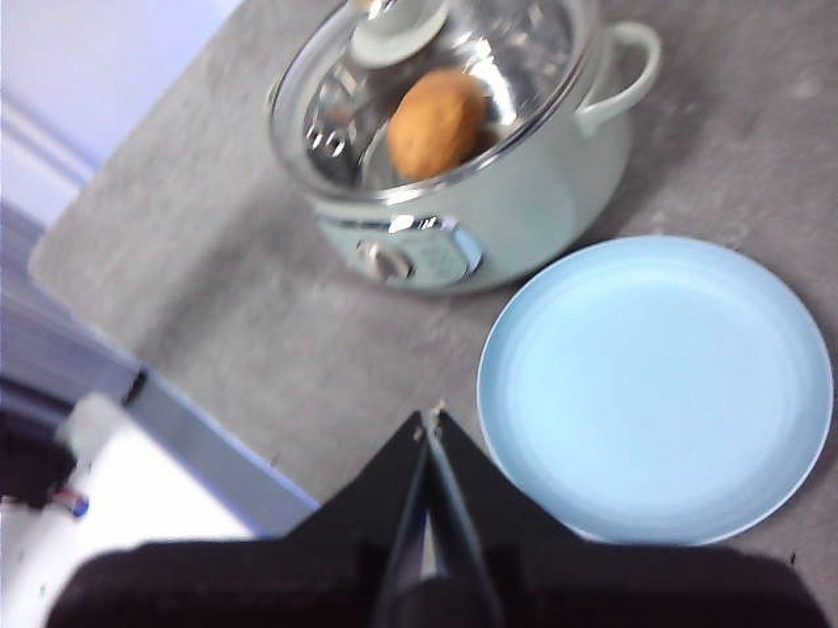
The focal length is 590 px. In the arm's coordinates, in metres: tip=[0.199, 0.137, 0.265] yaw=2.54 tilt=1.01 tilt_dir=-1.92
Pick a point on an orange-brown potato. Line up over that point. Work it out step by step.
Orange-brown potato: pixel (439, 124)
Going straight down, the gripper lands at: (586, 596)
Gap right in the picture: about -0.049 m
Gap up in the picture: about 0.298 m
Picture right, in the arm's axes = (cos(yaw), sin(yaw)) = (cos(2.54), sin(2.54)) = (-0.824, 0.566)
Picture up, in the arm's axes = (-sin(yaw), cos(yaw)) = (-0.566, -0.824)
Move = gap right * picture right + gap up * picture up = -0.049 * (-0.824, 0.566) + 0.298 * (-0.566, -0.824) = (-0.128, -0.273) m
Goal = tip + move = (0.199, 0.137) + (-0.128, -0.273) = (0.071, -0.136) m
Length of the move = sqrt((-0.128)^2 + (-0.273)^2) = 0.302 m
Lined up before moving (within 0.02 m)? 0.302 >= 0.02, so no
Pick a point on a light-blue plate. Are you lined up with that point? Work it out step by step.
Light-blue plate: pixel (655, 385)
Going straight down, the gripper lands at: (586, 596)
Gap right in the picture: about 0.061 m
Gap up in the picture: about 0.117 m
Picture right, in the arm's axes = (cos(yaw), sin(yaw)) = (cos(2.54), sin(2.54)) = (-0.824, 0.566)
Picture up, in the arm's axes = (-sin(yaw), cos(yaw)) = (-0.566, -0.824)
Move = gap right * picture right + gap up * picture up = 0.061 * (-0.824, 0.566) + 0.117 * (-0.566, -0.824) = (-0.116, -0.062) m
Goal = tip + move = (0.199, 0.137) + (-0.116, -0.062) = (0.083, 0.075) m
Length of the move = sqrt((-0.116)^2 + (-0.062)^2) = 0.132 m
Lined up (within 0.02 m)? 0.132 >= 0.02, so no
